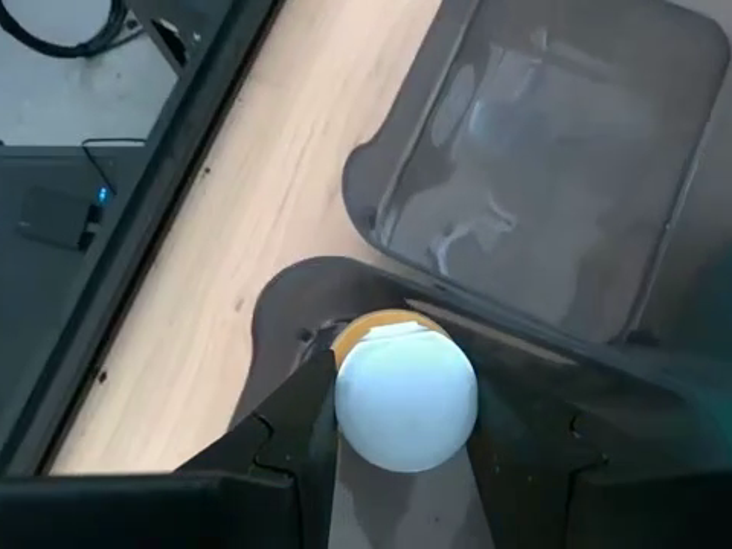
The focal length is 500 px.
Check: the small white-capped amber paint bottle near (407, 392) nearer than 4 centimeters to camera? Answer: no
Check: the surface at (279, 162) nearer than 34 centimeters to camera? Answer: yes
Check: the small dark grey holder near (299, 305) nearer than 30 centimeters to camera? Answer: yes
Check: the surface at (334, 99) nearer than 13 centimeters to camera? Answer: no
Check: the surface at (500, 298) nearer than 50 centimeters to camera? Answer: yes
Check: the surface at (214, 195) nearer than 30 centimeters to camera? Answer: yes
